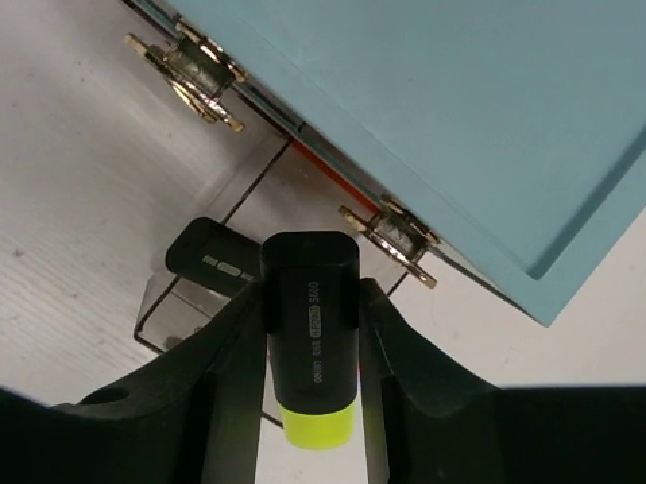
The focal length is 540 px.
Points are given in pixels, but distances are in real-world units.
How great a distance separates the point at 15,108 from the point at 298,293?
0.182 metres

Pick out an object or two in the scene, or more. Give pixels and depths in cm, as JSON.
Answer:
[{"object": "highlighter", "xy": [310, 348], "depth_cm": 15.2}]

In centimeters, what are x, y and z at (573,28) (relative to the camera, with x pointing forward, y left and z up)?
(13.5, -6.6, 5.6)

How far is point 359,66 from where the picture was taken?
125mm

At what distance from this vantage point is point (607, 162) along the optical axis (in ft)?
0.486

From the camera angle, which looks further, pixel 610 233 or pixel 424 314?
pixel 424 314

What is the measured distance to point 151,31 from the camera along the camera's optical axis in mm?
243

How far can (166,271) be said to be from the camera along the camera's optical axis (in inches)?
10.52

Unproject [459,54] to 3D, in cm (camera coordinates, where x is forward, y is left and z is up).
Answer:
(13.0, -3.4, 4.7)

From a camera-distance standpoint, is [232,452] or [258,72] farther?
[258,72]

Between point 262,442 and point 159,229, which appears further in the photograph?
point 262,442

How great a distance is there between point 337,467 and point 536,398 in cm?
32.0

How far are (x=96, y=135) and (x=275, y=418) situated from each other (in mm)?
178

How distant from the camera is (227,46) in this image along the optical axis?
0.116m

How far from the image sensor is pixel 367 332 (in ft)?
0.358

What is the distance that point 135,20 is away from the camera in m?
0.240

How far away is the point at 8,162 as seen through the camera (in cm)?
24.4

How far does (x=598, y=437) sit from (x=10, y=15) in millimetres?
273
